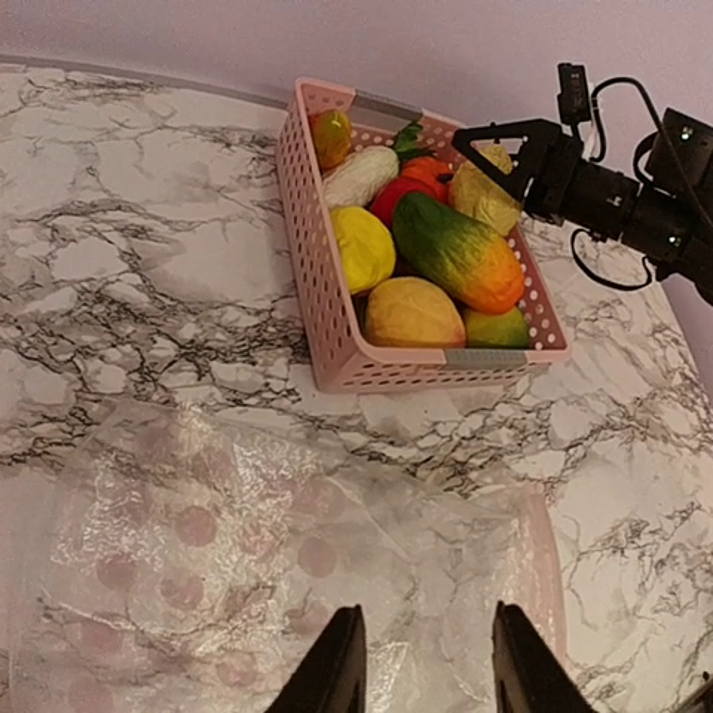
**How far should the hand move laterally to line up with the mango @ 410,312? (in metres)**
Looks like 0.013 metres left.

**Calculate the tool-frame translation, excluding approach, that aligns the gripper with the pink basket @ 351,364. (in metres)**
Move 0.049 metres left and 0.042 metres down.

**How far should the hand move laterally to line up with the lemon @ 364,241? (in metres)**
Looks like 0.047 metres left.

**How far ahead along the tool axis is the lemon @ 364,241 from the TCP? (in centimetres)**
30.6 centimetres ahead.

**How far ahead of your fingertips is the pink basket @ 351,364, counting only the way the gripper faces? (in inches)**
Roughly 9.0 inches.

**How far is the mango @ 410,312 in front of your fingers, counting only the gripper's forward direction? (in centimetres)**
27.4 centimetres forward.

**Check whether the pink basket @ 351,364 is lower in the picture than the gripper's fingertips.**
No.

